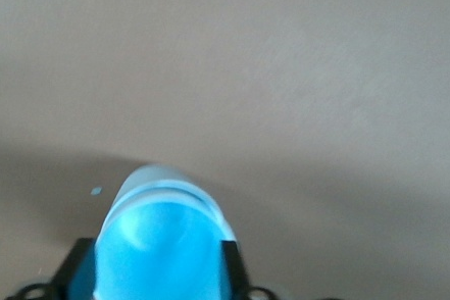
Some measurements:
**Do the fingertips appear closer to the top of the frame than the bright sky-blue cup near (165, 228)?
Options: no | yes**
no

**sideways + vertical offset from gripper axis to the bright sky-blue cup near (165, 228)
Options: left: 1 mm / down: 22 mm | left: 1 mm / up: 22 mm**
left: 1 mm / down: 22 mm

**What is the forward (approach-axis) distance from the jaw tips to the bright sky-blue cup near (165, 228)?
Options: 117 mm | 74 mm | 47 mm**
117 mm

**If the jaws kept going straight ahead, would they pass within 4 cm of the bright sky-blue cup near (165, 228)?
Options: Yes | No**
Yes

